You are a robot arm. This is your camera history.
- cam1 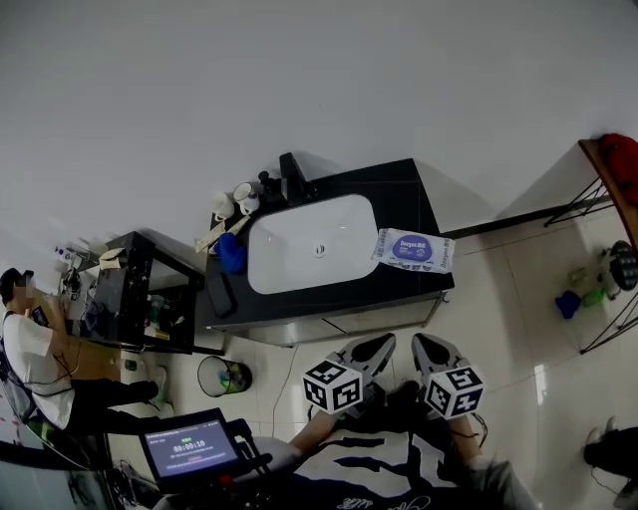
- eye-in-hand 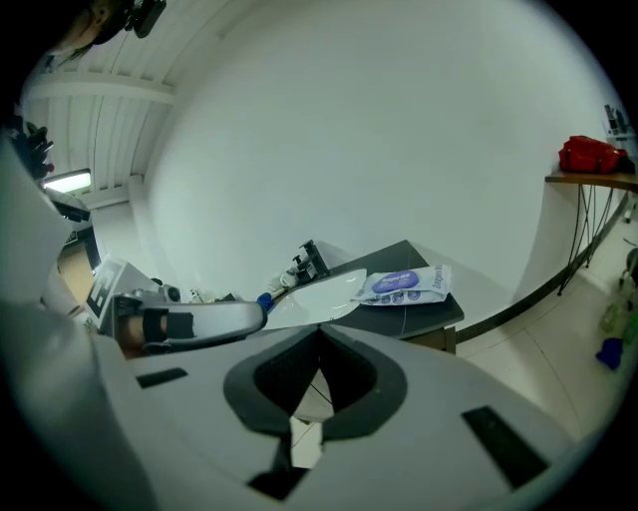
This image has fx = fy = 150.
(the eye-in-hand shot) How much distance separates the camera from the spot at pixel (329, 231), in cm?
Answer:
Roughly 68.1cm from the viewpoint.
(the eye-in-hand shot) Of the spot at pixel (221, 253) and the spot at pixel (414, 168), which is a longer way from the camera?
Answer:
It would be the spot at pixel (221, 253).
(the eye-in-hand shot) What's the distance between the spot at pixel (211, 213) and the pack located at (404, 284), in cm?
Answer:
Roughly 112.4cm in a straight line.
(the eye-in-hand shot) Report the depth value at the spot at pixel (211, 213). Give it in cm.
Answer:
87.0cm or so.
